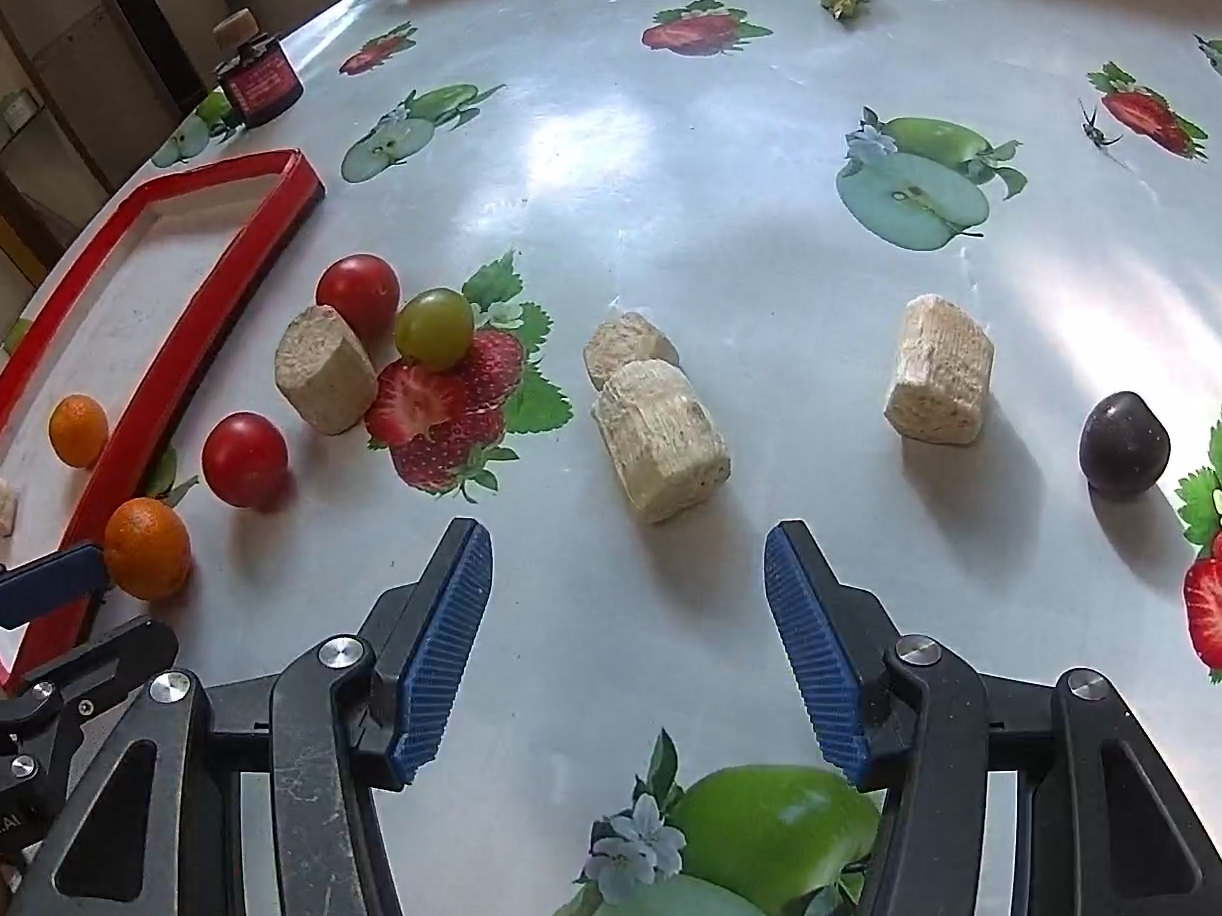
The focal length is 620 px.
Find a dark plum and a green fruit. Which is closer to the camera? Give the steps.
Dark plum: at (1123, 442), depth ≈ 12.0 cm
Green fruit: at (433, 327), depth ≈ 19.0 cm
Compare the depths: 12.0 < 19.0
Closer: dark plum
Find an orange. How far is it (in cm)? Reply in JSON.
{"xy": [148, 547], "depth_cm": 15.5}
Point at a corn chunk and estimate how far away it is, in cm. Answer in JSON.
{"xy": [660, 440], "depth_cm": 14.3}
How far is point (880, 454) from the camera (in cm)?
15.6
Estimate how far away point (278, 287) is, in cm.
25.6
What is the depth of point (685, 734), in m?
0.125
